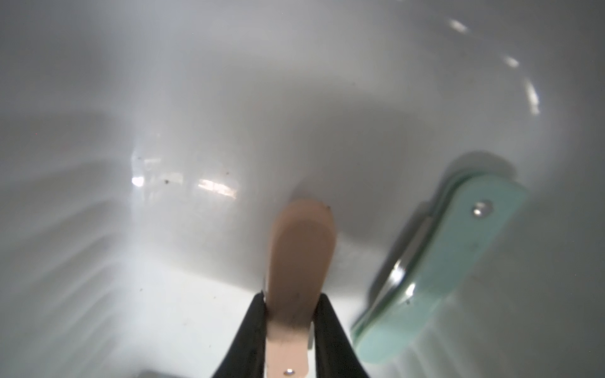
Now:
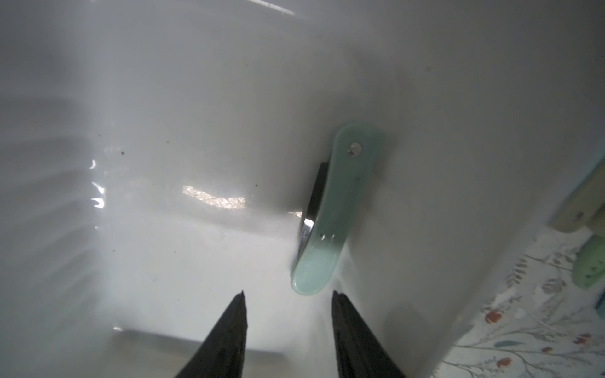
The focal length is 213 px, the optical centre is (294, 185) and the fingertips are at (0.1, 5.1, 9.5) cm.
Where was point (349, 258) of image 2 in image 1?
[436, 329]
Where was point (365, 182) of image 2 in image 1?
[482, 249]
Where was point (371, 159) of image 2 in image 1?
[497, 225]
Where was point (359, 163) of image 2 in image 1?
[481, 227]
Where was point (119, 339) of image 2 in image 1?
out of view
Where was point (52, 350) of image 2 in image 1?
out of view
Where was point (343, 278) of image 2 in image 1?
[422, 352]
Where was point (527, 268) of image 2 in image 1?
out of view
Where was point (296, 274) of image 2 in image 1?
[363, 338]
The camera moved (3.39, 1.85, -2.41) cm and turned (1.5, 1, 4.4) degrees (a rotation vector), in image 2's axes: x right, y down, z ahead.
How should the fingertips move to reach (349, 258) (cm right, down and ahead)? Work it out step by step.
Same point in image 1: (436, 329)
Lens distortion: small
Without the rotation = (436, 329) rotated by (-1.5, -1, -4.4) degrees = (444, 324)
Parallax in x = 444 − 349 = 95 px
Pixels from centre = 444 − 294 = 150 px
Depth = (focal length × move right − pixels from centre × move ahead) ÷ parallax = (213 × 3.39 − 150 × (-2.41)) ÷ 95 = (722.07 − (-361.5)) ÷ 95 = 1083.57 ÷ 95 = 11.4 cm
Right of the camera ≈ 3.0 cm
Down from the camera ≈ 3.6 cm
Offset = (right, down, depth) − fingertips = (3.0, 3.6, 11.4) − (0.1, 5.1, 9.5) = (2.9, -1.5, 1.9) cm
Would the fingertips close on that exact spot? no
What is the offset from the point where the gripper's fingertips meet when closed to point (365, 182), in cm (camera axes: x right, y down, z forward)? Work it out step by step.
Same point in image 1: (482, 249)
Lens distortion: small
Without the rotation = (482, 249) rotated by (-1.5, -1, -4.4) degrees = (481, 240)
Parallax in x = 481 − 365 = 116 px
Pixels from centre = 481 − 294 = 187 px
Depth = (focal length × move right − pixels from centre × move ahead) ÷ parallax = (213 × 3.39 − 187 × (-2.41)) ÷ 116 = (722.07 − (-450.67)) ÷ 116 = 1172.74 ÷ 116 = 10.1 cm
Right of the camera = (x − centre x) × depth ÷ focal length = (365 − 294) × 10.1 ÷ 213 = 3.4 cm
Down from the camera = (y − centre y) × depth ÷ focal length = (182 − 185) × 10.1 ÷ 213 = -0.1 cm
Offset = (right, down, depth) − fingertips = (3.4, -0.1, 10.1) − (0.1, 5.1, 9.5) = (3.3, -5.2, 0.6) cm
Would the fingertips close on that exact spot? no
